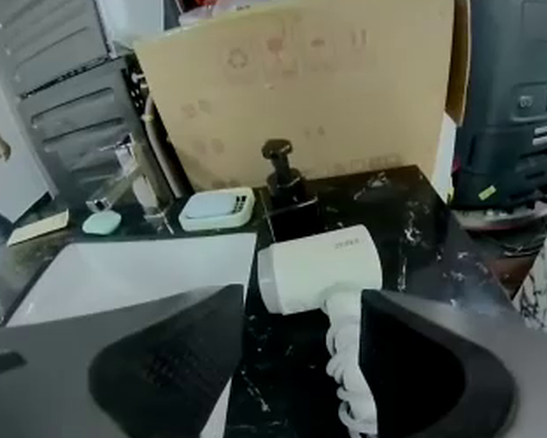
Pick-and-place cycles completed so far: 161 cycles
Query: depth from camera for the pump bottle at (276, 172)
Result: Estimated at 0.331 m.
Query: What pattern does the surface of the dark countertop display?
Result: The dark countertop displays a marbled pattern of pale veins and flecks.
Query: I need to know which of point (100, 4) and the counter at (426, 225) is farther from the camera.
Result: That would be point (100, 4).
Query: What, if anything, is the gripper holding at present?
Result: Nothing appears to be held.
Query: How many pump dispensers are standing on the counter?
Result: There is one pump dispenser standing on the counter.
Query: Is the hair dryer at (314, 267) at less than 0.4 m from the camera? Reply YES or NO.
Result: YES
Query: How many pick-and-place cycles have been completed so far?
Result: 161 cycles
